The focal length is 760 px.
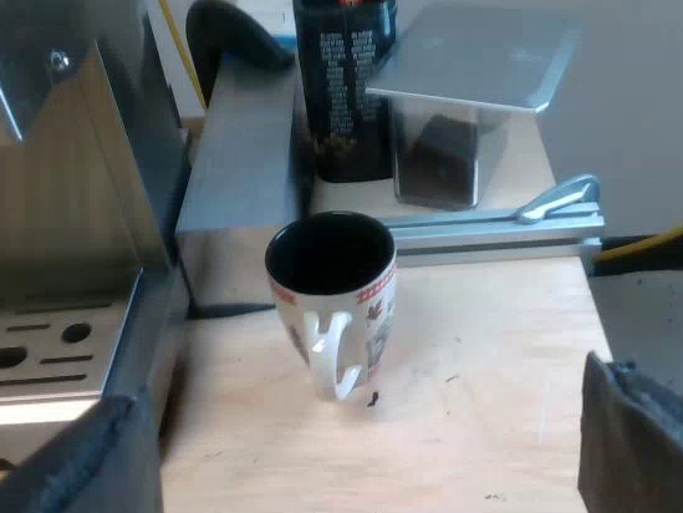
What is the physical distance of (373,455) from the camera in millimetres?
476

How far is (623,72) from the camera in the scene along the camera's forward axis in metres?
1.327

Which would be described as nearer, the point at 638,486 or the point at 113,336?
the point at 638,486

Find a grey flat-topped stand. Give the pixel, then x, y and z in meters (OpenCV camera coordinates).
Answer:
(480, 55), at (0.111, -0.159, 0.609)

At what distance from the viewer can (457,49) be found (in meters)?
0.622

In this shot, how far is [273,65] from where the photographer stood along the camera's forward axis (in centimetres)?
73.8

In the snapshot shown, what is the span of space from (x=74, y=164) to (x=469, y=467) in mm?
312

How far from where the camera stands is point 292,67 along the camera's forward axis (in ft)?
2.415

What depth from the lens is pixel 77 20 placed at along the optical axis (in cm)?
42.0

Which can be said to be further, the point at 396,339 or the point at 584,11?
the point at 584,11

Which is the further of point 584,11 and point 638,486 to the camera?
point 584,11

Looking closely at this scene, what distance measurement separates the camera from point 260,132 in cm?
64.1

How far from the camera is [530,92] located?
55.1 centimetres

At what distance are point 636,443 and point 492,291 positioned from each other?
50.1cm

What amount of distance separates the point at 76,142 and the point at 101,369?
5.55 inches

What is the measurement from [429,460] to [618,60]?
1.050m

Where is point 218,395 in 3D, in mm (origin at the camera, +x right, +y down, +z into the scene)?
(-86, 97, 530)

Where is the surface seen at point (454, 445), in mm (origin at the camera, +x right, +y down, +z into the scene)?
(71, 119, 476)
